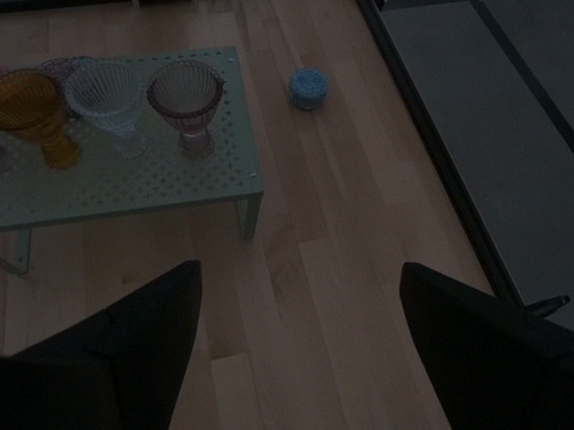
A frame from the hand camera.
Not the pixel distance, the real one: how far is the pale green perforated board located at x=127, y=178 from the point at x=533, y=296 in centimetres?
152.7 cm
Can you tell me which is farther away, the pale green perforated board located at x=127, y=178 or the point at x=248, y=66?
the point at x=248, y=66
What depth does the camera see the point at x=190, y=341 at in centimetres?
9.5 cm
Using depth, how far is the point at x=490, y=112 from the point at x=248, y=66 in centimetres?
153.8 cm
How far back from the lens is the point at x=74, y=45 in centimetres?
64.6 cm
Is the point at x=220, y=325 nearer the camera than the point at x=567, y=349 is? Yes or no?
no
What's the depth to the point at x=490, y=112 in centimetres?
181.2 cm
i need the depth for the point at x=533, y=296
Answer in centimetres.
144.1 cm
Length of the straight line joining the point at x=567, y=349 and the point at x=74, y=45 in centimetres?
77.9 cm
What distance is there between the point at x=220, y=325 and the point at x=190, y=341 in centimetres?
39.7 cm
